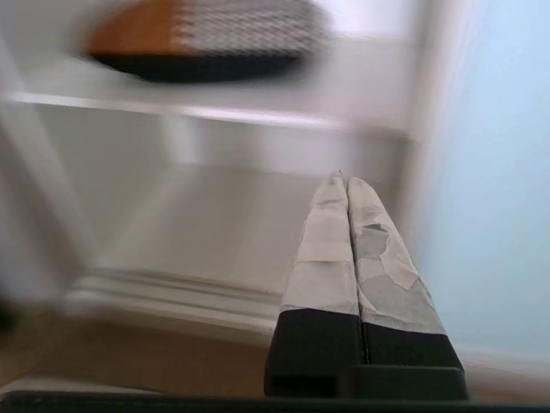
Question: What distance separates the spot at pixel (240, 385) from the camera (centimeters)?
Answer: ~78.8 cm

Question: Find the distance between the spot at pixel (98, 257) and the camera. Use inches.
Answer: ~37.2 in

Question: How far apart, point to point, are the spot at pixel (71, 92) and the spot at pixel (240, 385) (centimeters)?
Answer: ~66.8 cm

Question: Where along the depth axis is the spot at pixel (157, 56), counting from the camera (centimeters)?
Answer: ~63.5 cm

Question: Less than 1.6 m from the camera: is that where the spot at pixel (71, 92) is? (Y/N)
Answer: Y

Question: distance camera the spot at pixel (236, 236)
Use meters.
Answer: ~1.032 m

